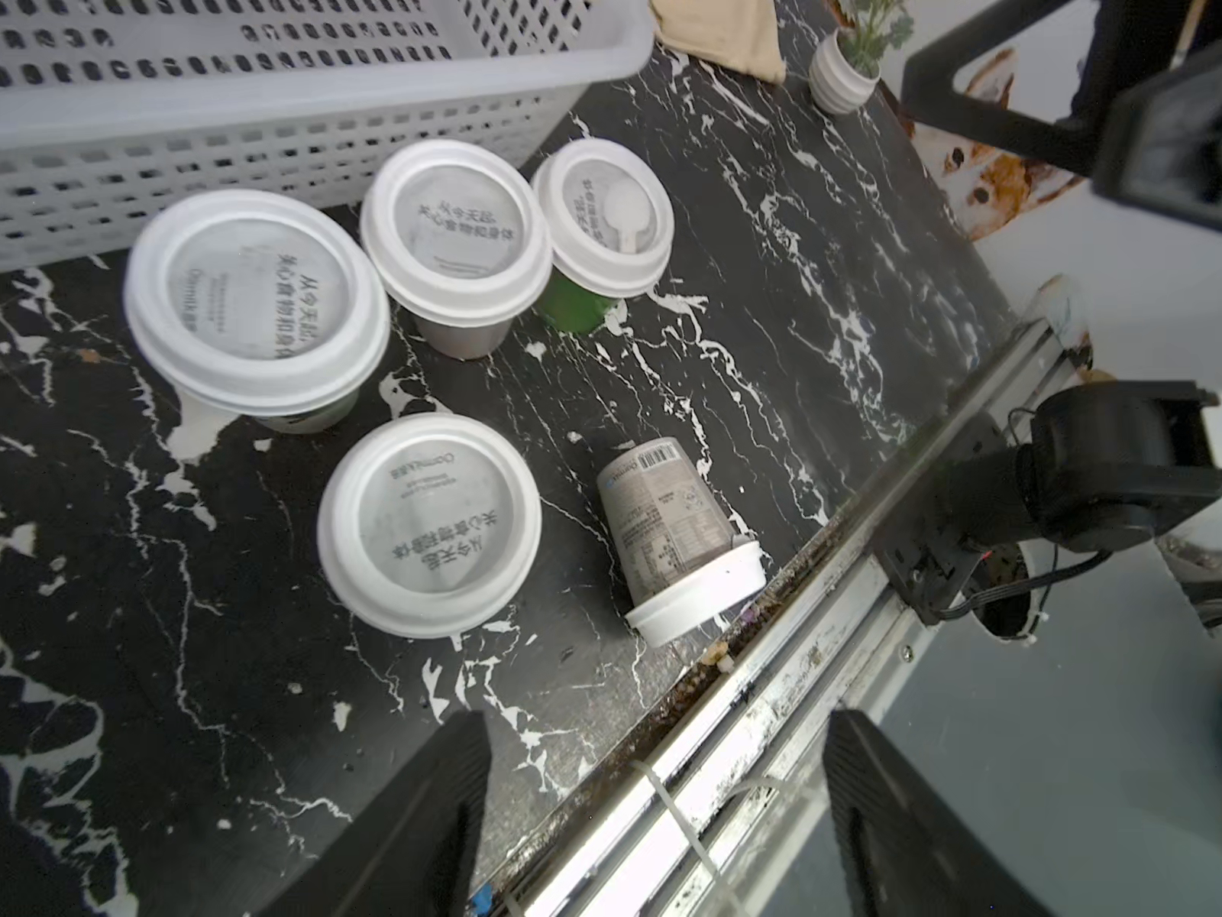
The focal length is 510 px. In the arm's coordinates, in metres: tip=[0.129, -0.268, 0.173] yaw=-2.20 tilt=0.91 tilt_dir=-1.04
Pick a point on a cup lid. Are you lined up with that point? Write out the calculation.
Cup lid: at (603, 196)
Spot straight below the gripper: (497, 682)
Offset right in the image ≈ 0.016 m
Offset up in the image ≈ 0.203 m
Image right, in the arm's axes = (cos(yaw), sin(yaw)) = (cos(-2.20), sin(-2.20)) = (-0.589, -0.808)
Image up, in the arm's axes = (-sin(yaw), cos(yaw)) = (0.808, -0.589)
Move = offset right × image right + offset up × image up = 0.016 × (-0.589, -0.808) + 0.203 × (0.808, -0.589) = (0.155, -0.132) m
New position = tip + move = (0.129, -0.268) + (0.155, -0.132) = (0.284, -0.400) m
Distance to move = √(0.155² + (-0.132)²) = 0.204 m
Lined up (within 0.02 m)? 0.204 ≥ 0.02, so no
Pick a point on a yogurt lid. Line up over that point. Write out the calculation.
Yogurt lid: at (430, 501)
Spot straight below the gripper: (497, 682)
Offset right in the image ≈ -0.041 m
Offset up in the image ≈ 0.059 m
Image right, in the arm's axes = (cos(yaw), sin(yaw)) = (cos(-2.20), sin(-2.20)) = (-0.589, -0.808)
Image up, in the arm's axes = (-sin(yaw), cos(yaw)) = (0.808, -0.589)
Move = offset right × image right + offset up × image up = -0.041 × (-0.589, -0.808) + 0.059 × (0.808, -0.589) = (0.072, -0.002) m
New position = tip + move = (0.129, -0.268) + (0.072, -0.002) = (0.201, -0.270) m
Distance to move = √(0.072² + (-0.002)²) = 0.072 m
Lined up to begin with (within 0.02 m)? 0.072 ≥ 0.02, so no
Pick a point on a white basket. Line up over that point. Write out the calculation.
White basket: at (114, 106)
Spot straight below the gripper: (497, 682)
Offset right in the image ≈ -0.132 m
Offset up in the image ≈ 0.143 m
Image right, in the arm's axes = (cos(yaw), sin(yaw)) = (cos(-2.20), sin(-2.20)) = (-0.589, -0.808)
Image up, in the arm's axes = (-sin(yaw), cos(yaw)) = (0.808, -0.589)
Move = offset right × image right + offset up × image up = -0.132 × (-0.589, -0.808) + 0.143 × (0.808, -0.589) = (0.193, 0.022) m
New position = tip + move = (0.129, -0.268) + (0.193, 0.022) = (0.322, -0.246) m
Distance to move = √(0.193² + 0.022²) = 0.194 m
Lined up to begin with (within 0.02 m)? 0.194 ≥ 0.02, so no
